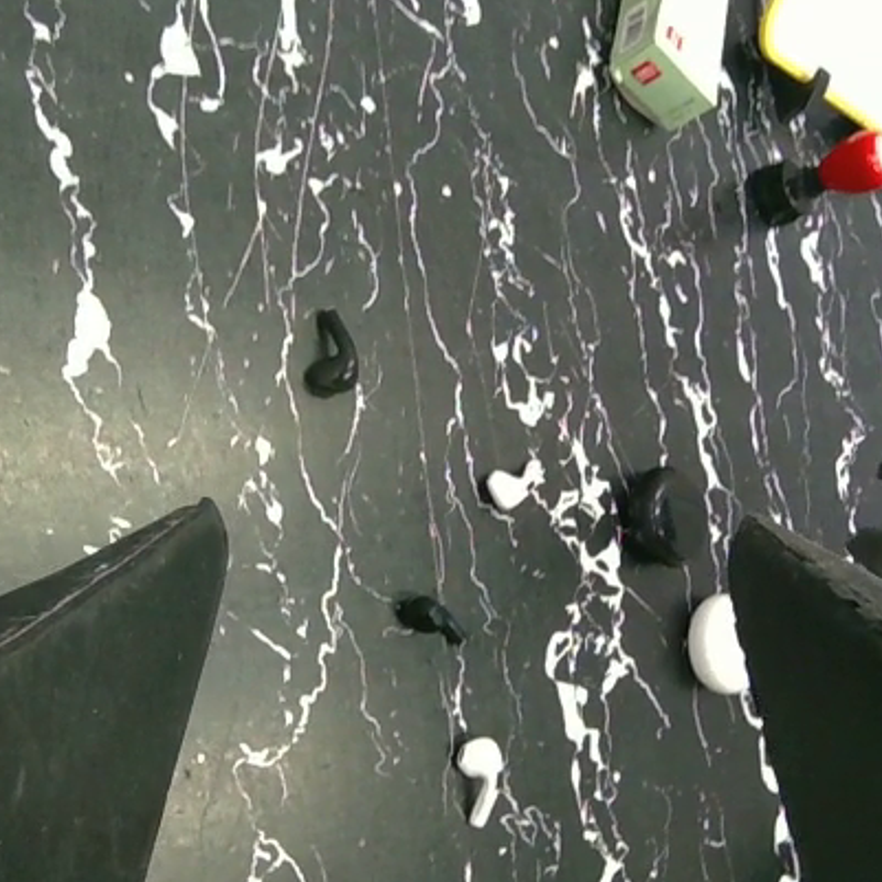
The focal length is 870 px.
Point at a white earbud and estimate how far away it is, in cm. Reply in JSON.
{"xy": [480, 773], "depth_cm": 32.9}
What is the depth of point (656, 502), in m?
0.409
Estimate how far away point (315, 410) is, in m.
0.317
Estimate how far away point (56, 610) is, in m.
0.095
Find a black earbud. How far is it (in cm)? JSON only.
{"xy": [427, 619], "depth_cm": 32.0}
